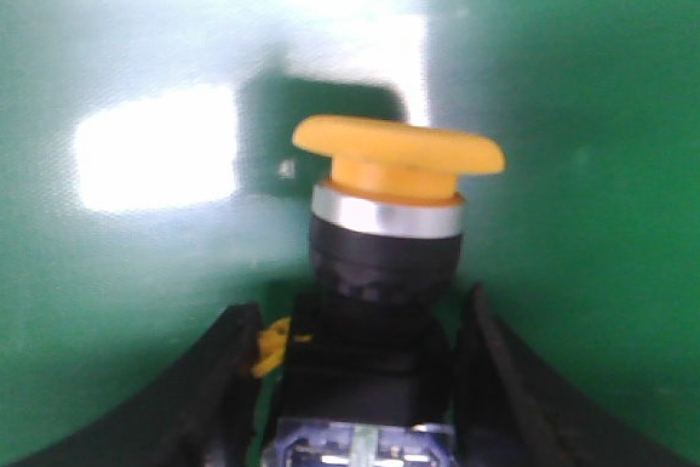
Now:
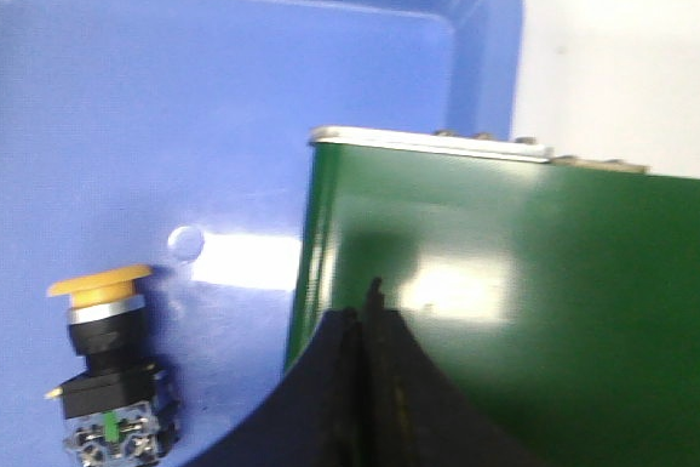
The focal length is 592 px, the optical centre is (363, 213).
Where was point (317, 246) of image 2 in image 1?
out of view
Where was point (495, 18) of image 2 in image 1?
out of view
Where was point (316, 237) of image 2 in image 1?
out of view
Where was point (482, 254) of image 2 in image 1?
out of view
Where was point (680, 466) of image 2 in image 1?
out of view
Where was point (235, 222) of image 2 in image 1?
out of view
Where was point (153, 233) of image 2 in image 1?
out of view
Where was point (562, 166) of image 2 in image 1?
out of view
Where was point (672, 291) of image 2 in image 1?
out of view
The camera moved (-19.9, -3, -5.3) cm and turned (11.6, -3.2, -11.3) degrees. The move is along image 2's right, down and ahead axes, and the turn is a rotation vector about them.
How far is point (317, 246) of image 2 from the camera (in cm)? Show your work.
In image 1: out of view, so can't triangulate
Depth by eye ≈ 19.7 cm
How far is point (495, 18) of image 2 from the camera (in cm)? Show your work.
In image 1: out of view, so can't triangulate
Depth by eye ≈ 23.8 cm
